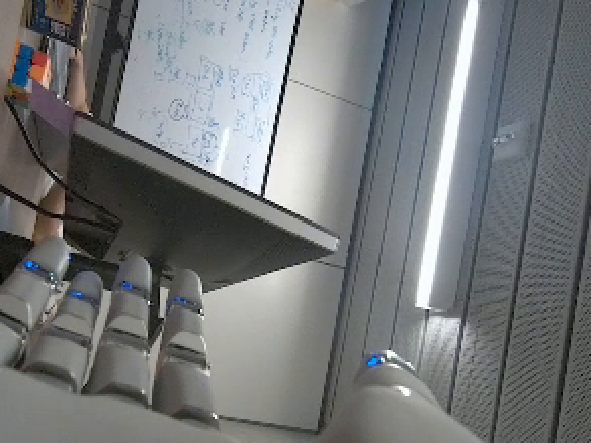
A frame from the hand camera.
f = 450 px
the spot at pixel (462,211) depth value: 198.0 cm.
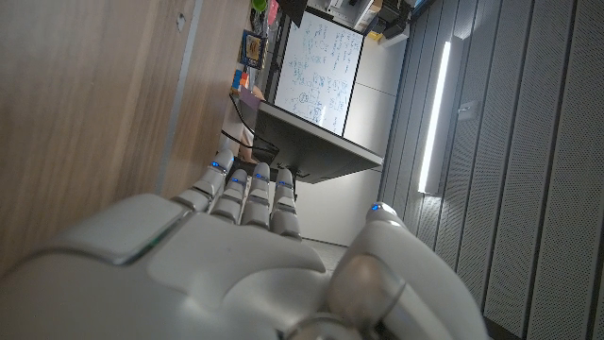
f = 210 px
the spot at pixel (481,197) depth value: 136.4 cm.
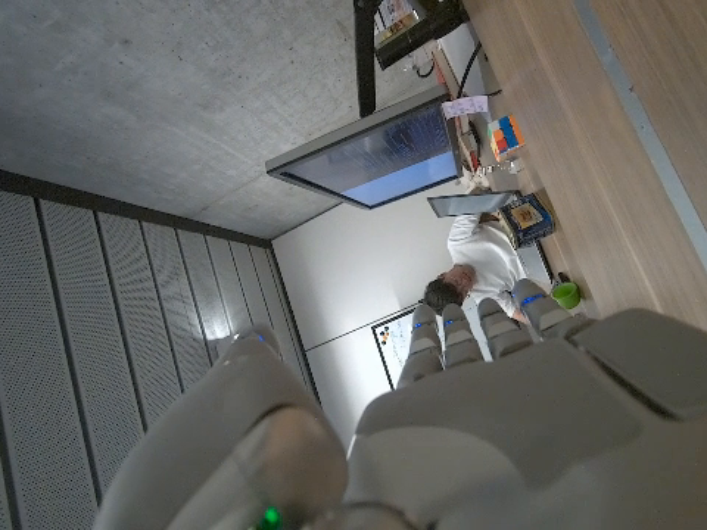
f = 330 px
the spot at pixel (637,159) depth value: 23.6 cm.
